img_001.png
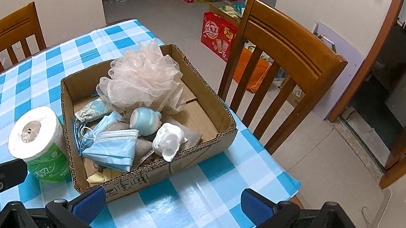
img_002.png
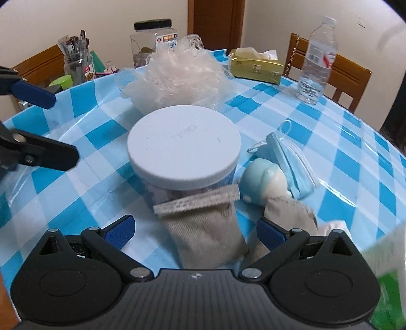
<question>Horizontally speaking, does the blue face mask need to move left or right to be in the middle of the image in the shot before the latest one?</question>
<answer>right</answer>
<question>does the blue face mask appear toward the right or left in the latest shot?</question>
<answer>right</answer>
